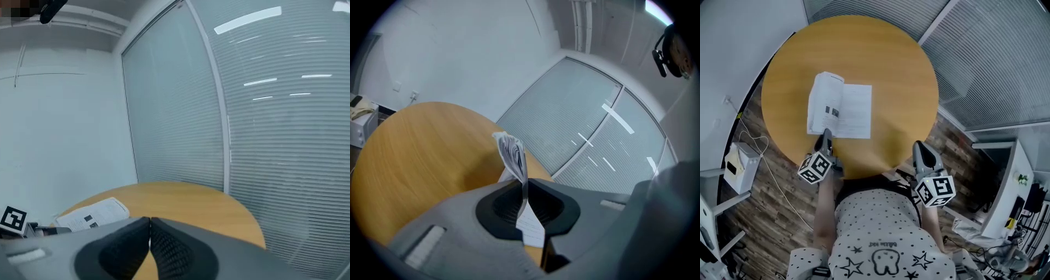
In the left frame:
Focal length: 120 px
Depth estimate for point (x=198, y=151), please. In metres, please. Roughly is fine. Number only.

0.89

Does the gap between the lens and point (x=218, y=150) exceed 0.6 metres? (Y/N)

Y

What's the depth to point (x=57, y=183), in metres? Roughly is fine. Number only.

0.84

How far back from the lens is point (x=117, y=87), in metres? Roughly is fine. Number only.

1.54

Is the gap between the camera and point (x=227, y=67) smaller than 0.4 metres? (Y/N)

N

